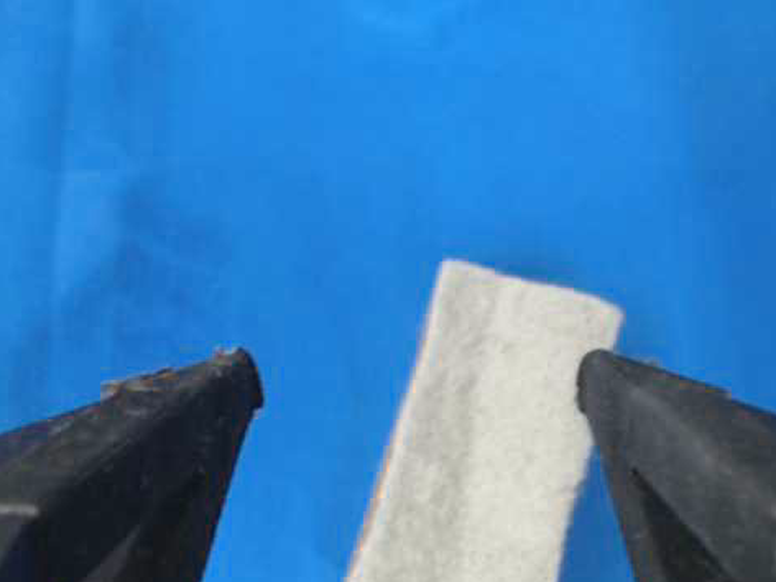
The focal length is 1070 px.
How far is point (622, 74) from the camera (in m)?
0.382
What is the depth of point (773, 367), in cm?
34.0
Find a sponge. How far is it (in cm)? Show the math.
Location: (484, 464)
Edge pixels: (390, 441), (580, 491)
Size in the image = sqrt((580 - 390)^2 + (491 - 441)^2) = 196 px
Actual size: about 5.5 cm
Depth = focal length * actual size / size in the image = 1070 * 5.5 / 196 = 30.0 cm
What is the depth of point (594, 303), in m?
0.320
